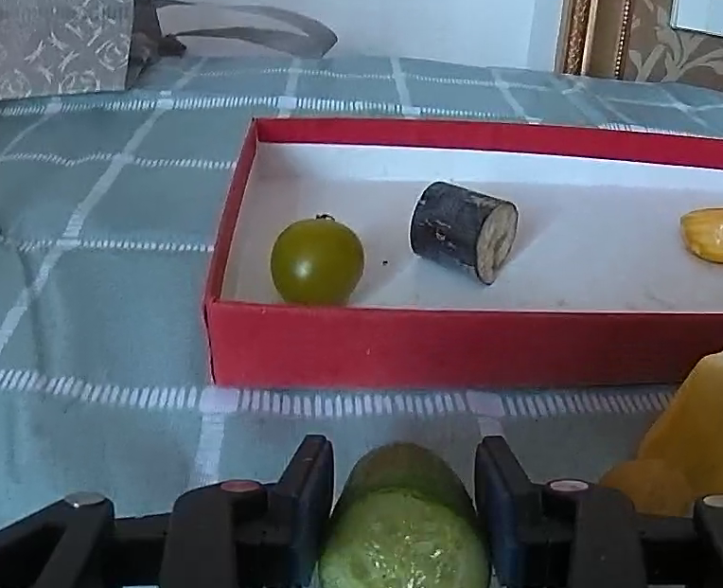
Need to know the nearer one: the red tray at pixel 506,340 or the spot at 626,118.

the red tray at pixel 506,340

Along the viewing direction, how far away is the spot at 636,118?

549 millimeters

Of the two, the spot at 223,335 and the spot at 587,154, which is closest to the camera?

the spot at 223,335

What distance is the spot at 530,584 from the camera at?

99 millimeters

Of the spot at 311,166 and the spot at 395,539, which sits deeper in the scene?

the spot at 311,166

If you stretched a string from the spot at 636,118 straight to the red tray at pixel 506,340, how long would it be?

405 millimeters

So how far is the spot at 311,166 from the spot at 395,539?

292 millimeters

